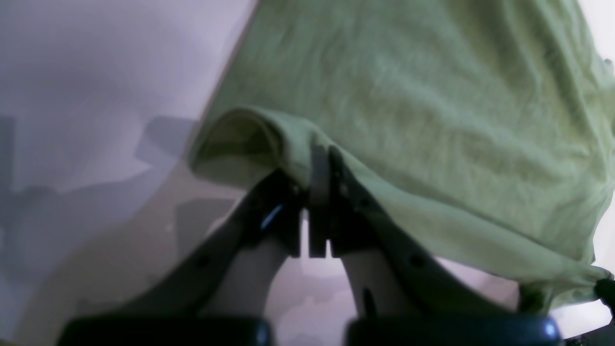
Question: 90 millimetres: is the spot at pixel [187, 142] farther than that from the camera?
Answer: yes

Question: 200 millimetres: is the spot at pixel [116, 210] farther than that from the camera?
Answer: no

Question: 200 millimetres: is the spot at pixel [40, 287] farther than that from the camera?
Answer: no

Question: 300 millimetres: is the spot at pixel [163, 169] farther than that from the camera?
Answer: no

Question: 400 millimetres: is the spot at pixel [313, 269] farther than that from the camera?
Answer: no

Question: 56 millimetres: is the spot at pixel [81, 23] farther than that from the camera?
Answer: yes

